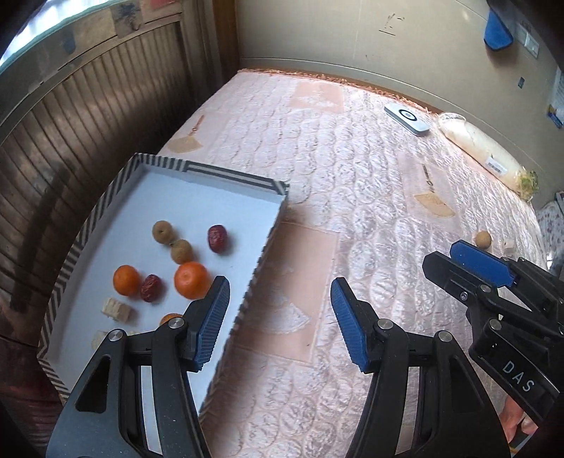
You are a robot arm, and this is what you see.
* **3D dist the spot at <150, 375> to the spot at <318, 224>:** 24 centimetres
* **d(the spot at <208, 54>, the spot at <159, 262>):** 61 centimetres
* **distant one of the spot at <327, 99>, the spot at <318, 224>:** the spot at <327, 99>
